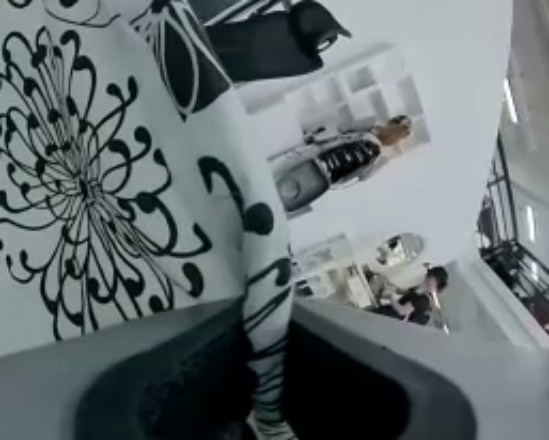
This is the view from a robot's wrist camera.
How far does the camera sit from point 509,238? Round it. 5.67 metres.
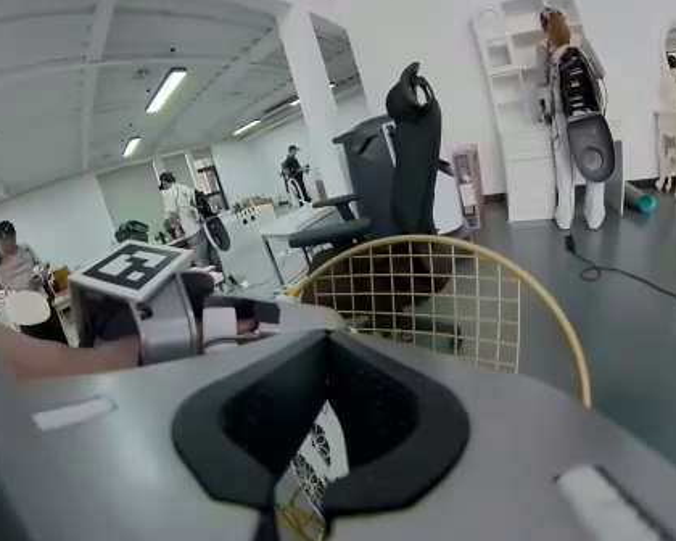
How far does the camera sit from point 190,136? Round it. 4.19 metres.
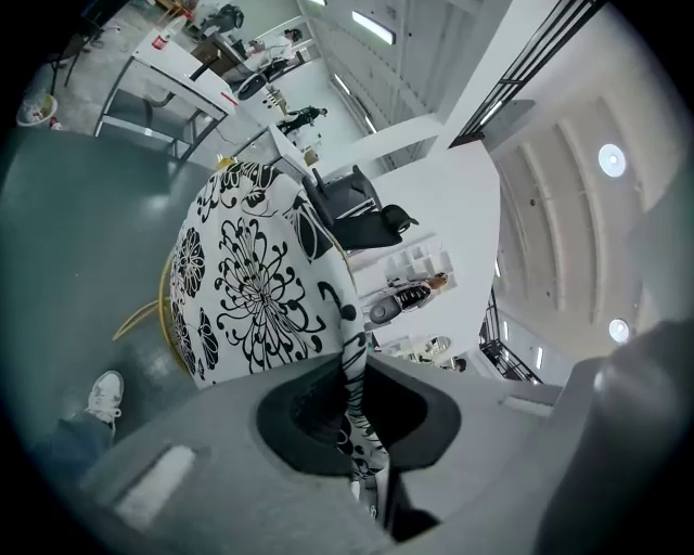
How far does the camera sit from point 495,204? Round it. 2.31 metres.
